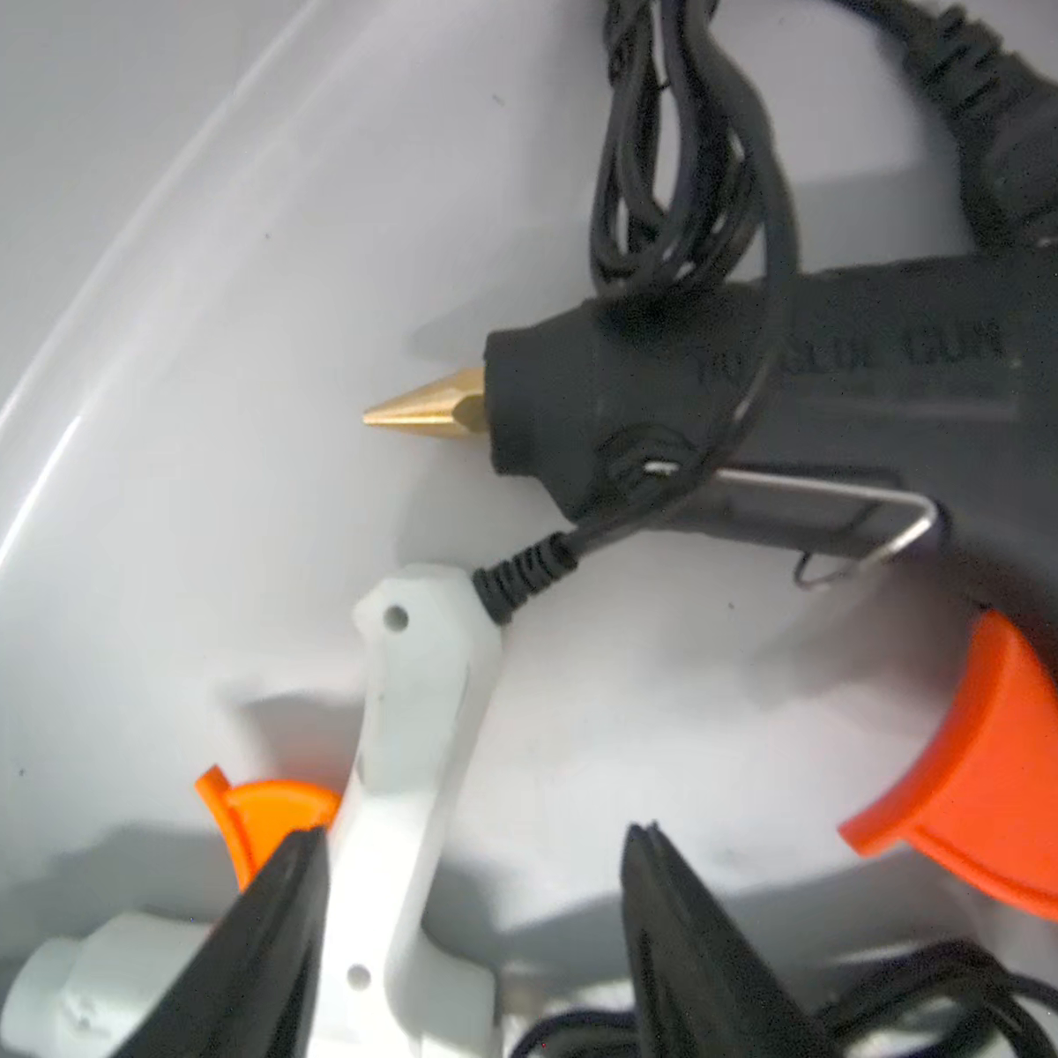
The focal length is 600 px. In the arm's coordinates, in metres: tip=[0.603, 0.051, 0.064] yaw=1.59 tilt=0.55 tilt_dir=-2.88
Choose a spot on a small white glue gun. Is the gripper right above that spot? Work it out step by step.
Small white glue gun: at (418, 733)
Going straight down, the gripper lands at: (497, 783)
Offset right in the image ≈ -0.012 m
Offset up in the image ≈ 0.016 m
Image right, in the arm's axes = (cos(yaw), sin(yaw)) = (cos(1.59), sin(1.59)) = (-0.019, 1.000)
Image up, in the arm's axes = (-sin(yaw), cos(yaw)) = (-1.000, -0.019)
Move = offset right × image right + offset up × image up = -0.012 × (-0.019, 1.000) + 0.016 × (-1.000, -0.019) = (-0.016, -0.012) m
Goal = tip + move = (0.603, 0.051) + (-0.016, -0.012) = (0.587, 0.039) m
Length of the move = √((-0.016)² + (-0.012)²) = 0.02000 m
Lined up (within 0.02 m)? 0.02000 ≥ 0.02, so no
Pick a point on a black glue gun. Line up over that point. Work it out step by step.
Black glue gun: at (921, 412)
Going straight down, the gripper lands at: (497, 783)
Offset right in the image ≈ 0.064 m
Offset up in the image ≈ 0.065 m
Image right, in the arm's axes = (cos(yaw), sin(yaw)) = (cos(1.59), sin(1.59)) = (-0.019, 1.000)
Image up, in the arm's axes = (-sin(yaw), cos(yaw)) = (-1.000, -0.019)
Move = offset right × image right + offset up × image up = 0.064 × (-0.019, 1.000) + 0.065 × (-1.000, -0.019) = (-0.066, 0.063) m
Goal = tip + move = (0.603, 0.051) + (-0.066, 0.063) = (0.537, 0.114) m
Length of the move = √((-0.066)² + 0.063²) = 0.091 m
Lined up to begin with (within 0.02 m)? 0.091 ≥ 0.02, so no
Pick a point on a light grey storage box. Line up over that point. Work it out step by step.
Light grey storage box: at (6, 367)
Going straight down, the gripper lands at: (497, 783)
Offset right in the image ≈ -0.101 m
Offset up in the image ≈ 0.082 m
Image right, in the arm's axes = (cos(yaw), sin(yaw)) = (cos(1.59), sin(1.59)) = (-0.019, 1.000)
Image up, in the arm's axes = (-sin(yaw), cos(yaw)) = (-1.000, -0.019)
Move = offset right × image right + offset up × image up = -0.101 × (-0.019, 1.000) + 0.082 × (-1.000, -0.019) = (-0.080, -0.103) m
Goal = tip + move = (0.603, 0.051) + (-0.080, -0.103) = (0.523, -0.052) m
Length of the move = √((-0.080)² + (-0.103)²) = 0.130 m
Lined up to begin with (within 0.02 m)? 0.130 ≥ 0.02, so no
